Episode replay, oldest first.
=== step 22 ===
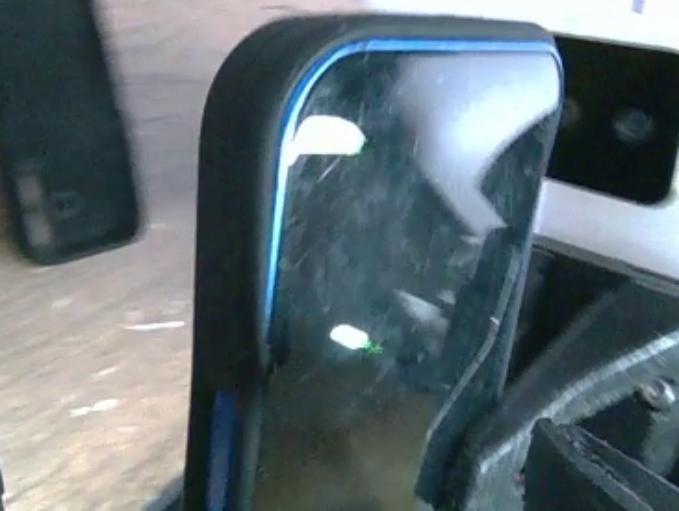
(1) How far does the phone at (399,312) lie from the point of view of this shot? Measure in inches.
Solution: 4.3
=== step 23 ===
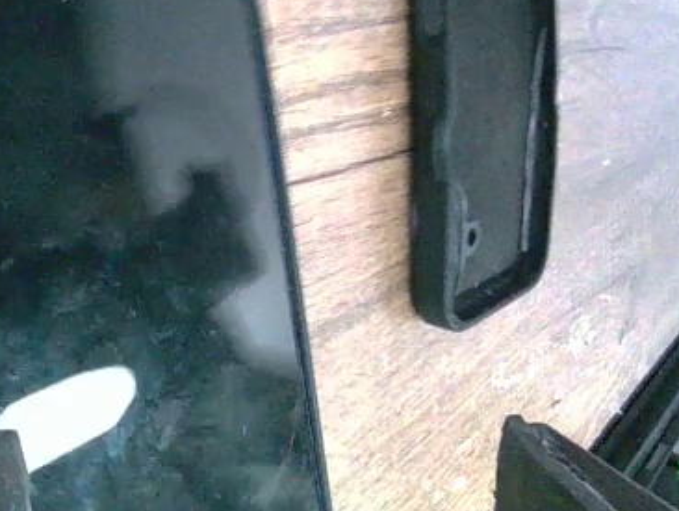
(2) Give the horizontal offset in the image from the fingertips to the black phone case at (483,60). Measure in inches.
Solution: right: 2.7
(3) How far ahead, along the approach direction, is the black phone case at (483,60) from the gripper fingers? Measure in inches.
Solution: 6.0
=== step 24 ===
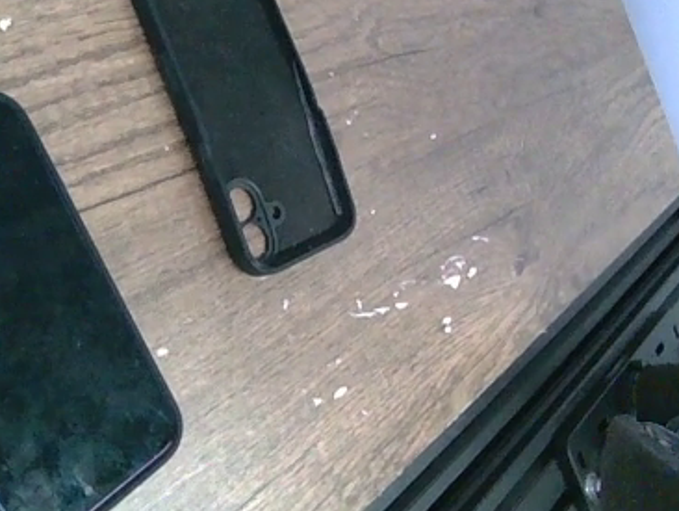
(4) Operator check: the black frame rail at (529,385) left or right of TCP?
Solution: right
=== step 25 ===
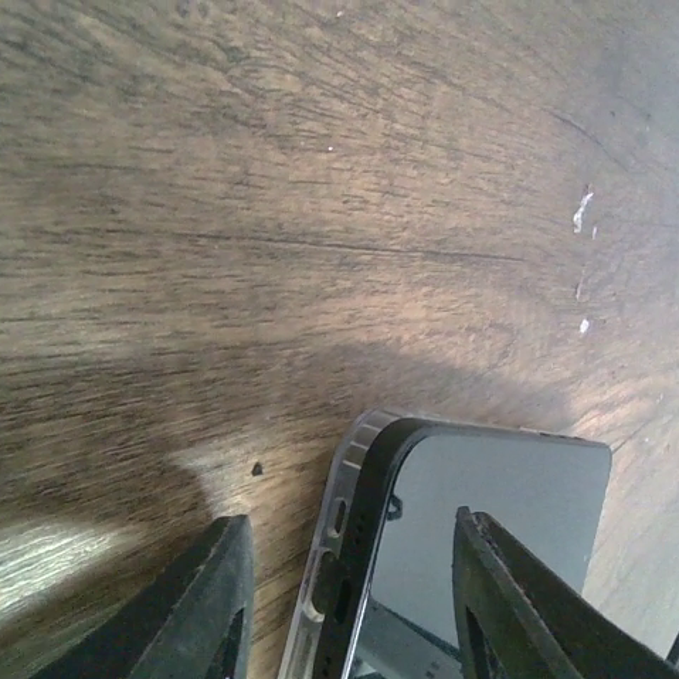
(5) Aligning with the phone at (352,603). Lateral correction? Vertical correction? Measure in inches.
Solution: left: 0.0 / down: 0.7
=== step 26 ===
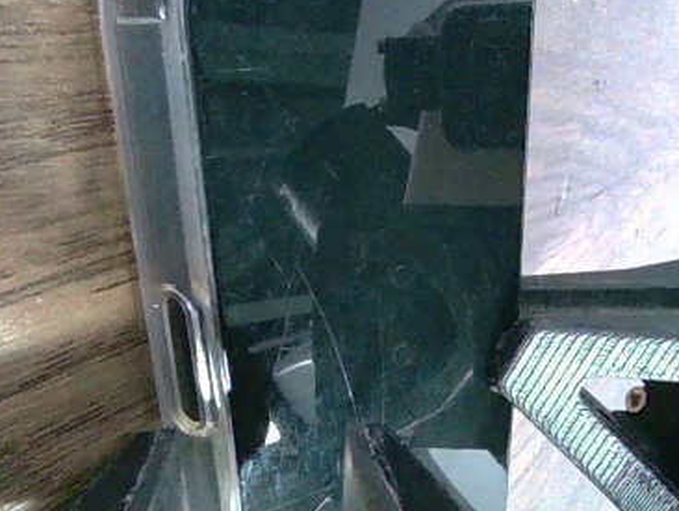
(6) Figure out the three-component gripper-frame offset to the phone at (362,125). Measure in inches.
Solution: right: 0.5 / up: 1.6 / forward: 0.8
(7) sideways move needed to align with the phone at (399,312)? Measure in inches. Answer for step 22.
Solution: right: 0.8
